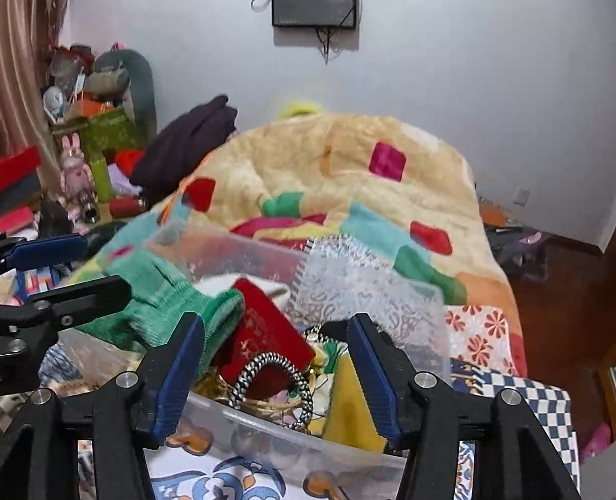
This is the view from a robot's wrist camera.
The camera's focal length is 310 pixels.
I'm trying to figure out if the spot at pixel column 345, row 201 or the spot at pixel column 310, row 72 is closer to the camera. Which? Reply in plain English. Answer: Comparing the spot at pixel column 345, row 201 with the spot at pixel column 310, row 72, the nearer to the camera is the spot at pixel column 345, row 201.
Guess how far the spot at pixel column 386, row 167 is from the lens. Reply in plain English. Answer: From the lens, the spot at pixel column 386, row 167 is about 27.4 inches away.
Guess how far the spot at pixel column 502, row 95 is from the lens. Reply in plain English. Answer: Seen from the camera, the spot at pixel column 502, row 95 lies at a depth of 46.2 inches.
Using depth, how far is the spot at pixel column 310, row 72 from the spot at pixel column 399, row 12? Reply in plain English. Answer: The straight-line distance between the spot at pixel column 310, row 72 and the spot at pixel column 399, row 12 is 21.7 inches.
Which is nearer to the camera, would you say: the spot at pixel column 495, row 221 or the spot at pixel column 375, row 178? Reply in plain English. Answer: Between the spot at pixel column 495, row 221 and the spot at pixel column 375, row 178, the one closer to the camera is the spot at pixel column 375, row 178.
Estimate the real-world distance between the spot at pixel column 495, row 221 and the spot at pixel column 375, row 178. Reply in plain English. Answer: The spot at pixel column 375, row 178 lies at a distance from the spot at pixel column 495, row 221 of about 37.1 inches.
